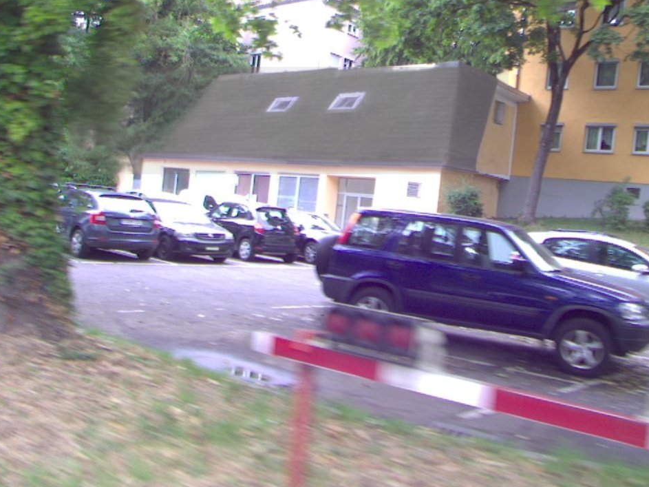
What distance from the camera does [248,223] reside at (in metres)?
18.2

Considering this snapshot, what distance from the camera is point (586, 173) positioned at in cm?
2923

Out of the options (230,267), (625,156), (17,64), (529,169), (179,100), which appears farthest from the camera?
(179,100)

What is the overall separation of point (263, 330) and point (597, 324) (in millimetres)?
4114

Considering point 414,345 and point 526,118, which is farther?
point 526,118

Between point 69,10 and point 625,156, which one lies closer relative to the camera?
point 69,10

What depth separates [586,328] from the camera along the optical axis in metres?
7.48

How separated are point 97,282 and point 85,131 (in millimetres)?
6755

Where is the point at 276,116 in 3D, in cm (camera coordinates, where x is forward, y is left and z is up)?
(3536, 242, 632)

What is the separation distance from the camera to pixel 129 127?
45.9 meters

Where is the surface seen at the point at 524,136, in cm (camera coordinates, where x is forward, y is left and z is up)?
(3106, -939, 483)

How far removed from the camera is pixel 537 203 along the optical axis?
88.0 ft

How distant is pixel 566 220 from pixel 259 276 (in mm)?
17849

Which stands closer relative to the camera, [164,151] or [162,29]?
[162,29]

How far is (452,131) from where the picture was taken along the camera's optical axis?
27.6 metres

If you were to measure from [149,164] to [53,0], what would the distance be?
135 feet

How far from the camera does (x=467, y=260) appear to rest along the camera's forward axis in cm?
865

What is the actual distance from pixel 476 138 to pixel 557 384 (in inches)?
903

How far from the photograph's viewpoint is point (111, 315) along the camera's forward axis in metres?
8.92

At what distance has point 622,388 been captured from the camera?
7.18 meters

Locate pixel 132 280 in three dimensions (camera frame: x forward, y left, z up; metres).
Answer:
(12.64, 3.45, -0.63)

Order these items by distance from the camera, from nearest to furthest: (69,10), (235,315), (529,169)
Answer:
(69,10) < (235,315) < (529,169)

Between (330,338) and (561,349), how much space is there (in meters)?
2.85
